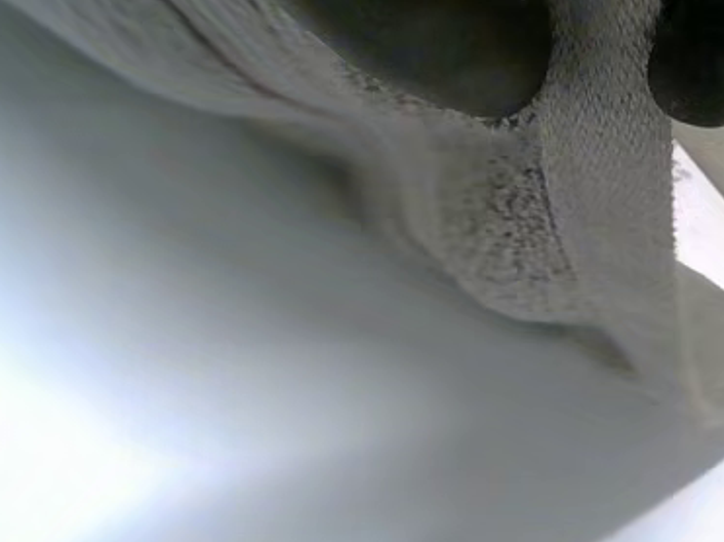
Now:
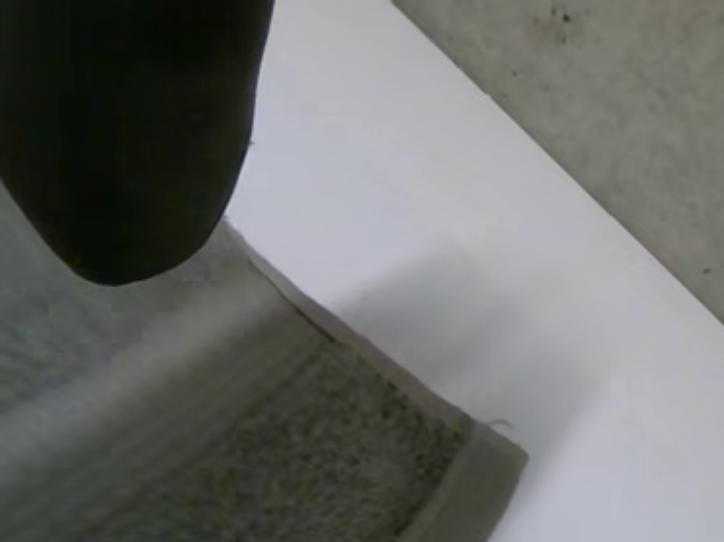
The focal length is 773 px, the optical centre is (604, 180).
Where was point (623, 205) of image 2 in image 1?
out of view
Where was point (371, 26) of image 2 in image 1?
[680, 187]
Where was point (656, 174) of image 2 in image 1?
out of view
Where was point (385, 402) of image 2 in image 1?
moved
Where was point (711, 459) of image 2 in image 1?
out of view
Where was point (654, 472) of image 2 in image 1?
out of view
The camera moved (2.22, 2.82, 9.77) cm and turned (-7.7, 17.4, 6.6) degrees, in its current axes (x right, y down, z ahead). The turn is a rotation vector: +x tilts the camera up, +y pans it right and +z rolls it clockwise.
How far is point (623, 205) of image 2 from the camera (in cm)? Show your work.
Same point in image 1: out of view, so can't triangulate
Depth by eye ≈ 53.1 cm
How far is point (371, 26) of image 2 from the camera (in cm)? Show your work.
Same point in image 1: (680, 187)
Lens distortion: small
With the camera's turn undone = (680, 187) rotated by (7.7, -17.4, -6.6) degrees = (437, 86)
Disparity in x = 437 − 371 = 66 px
Pixels from centre = 437 − 604 = -167 px
Depth = (focal length × move right − pixels from centre × move ahead) ÷ disparity = (773 × 2.22 − (-167) × 9.77) ÷ 66 = (1716.06 − (-1631.59)) ÷ 66 = 3347.65 ÷ 66 = 50.7 cm
